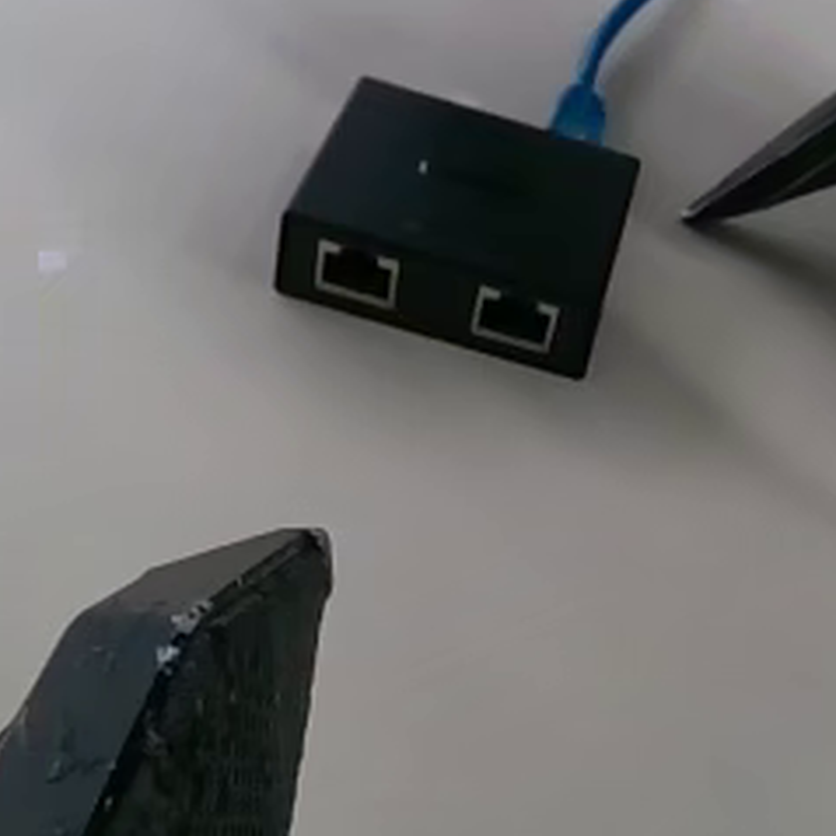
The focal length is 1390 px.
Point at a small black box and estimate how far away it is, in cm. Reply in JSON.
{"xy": [445, 222], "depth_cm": 23.0}
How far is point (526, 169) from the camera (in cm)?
24.5
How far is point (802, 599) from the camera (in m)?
0.21
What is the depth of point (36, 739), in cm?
6.6
